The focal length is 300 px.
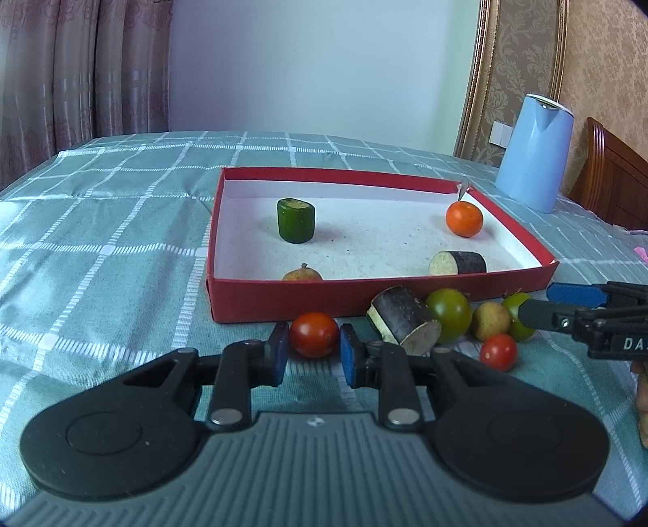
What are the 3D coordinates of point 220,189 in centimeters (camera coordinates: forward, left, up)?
(26.7, 8.9, 6.3)

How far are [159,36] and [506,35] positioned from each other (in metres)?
1.38

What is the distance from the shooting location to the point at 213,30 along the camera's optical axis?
3.012ft

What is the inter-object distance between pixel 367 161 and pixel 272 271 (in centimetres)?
37.2

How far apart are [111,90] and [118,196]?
773 mm

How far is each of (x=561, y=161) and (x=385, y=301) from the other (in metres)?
0.58

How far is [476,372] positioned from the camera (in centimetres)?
7.8

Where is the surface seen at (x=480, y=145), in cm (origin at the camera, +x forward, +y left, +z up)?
(96.6, -61.9, 42.2)

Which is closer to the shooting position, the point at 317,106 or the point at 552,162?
the point at 552,162

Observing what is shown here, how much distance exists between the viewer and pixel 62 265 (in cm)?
18.4

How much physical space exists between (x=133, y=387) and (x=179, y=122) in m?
1.38

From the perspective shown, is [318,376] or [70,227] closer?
[318,376]

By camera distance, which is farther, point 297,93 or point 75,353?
point 297,93

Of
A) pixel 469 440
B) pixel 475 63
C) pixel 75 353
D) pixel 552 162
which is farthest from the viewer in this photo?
pixel 475 63

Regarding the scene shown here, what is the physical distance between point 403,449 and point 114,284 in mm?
208

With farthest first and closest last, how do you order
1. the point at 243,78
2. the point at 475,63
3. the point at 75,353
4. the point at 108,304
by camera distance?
the point at 243,78 > the point at 475,63 > the point at 108,304 > the point at 75,353

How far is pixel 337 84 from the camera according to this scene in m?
1.02

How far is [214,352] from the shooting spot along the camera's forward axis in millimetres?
153

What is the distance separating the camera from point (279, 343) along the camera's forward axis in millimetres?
117

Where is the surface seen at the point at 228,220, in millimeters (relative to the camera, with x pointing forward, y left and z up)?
(271, 81, 34)

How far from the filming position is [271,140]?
1.832ft

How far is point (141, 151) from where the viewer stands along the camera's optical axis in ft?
1.43

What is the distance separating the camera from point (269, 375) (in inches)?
3.87
